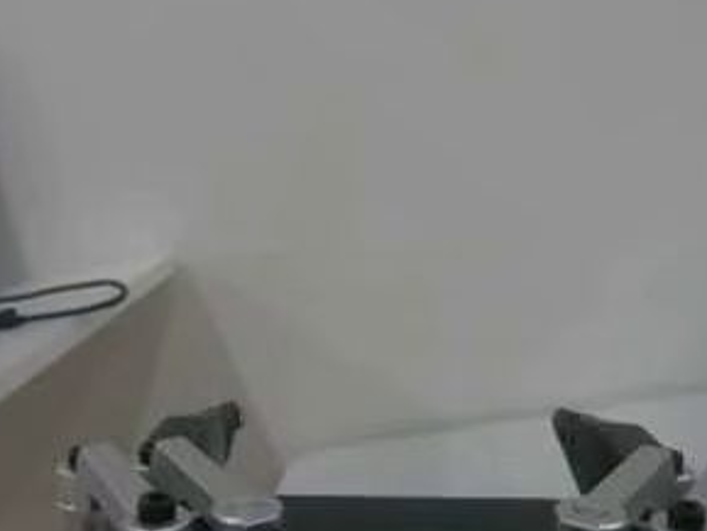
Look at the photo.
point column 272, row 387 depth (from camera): 30 inches
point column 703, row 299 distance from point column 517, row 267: 6 inches
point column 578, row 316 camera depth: 27 inches
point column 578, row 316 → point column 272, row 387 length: 11 inches
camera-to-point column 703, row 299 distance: 26 inches
